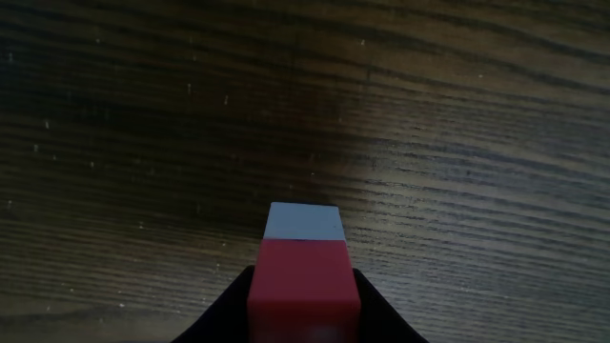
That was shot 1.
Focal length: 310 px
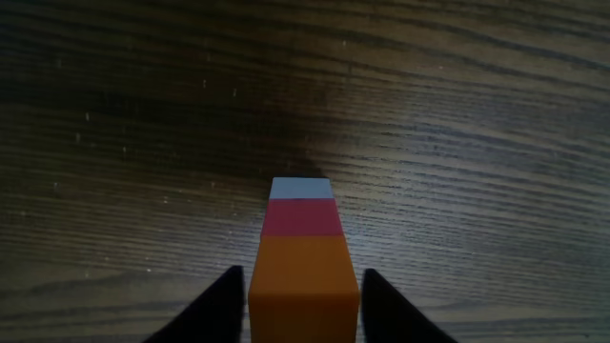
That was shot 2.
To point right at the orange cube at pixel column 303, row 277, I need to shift 0 centimetres right and 2 centimetres up.
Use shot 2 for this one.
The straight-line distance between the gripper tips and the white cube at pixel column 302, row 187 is 5 centimetres.
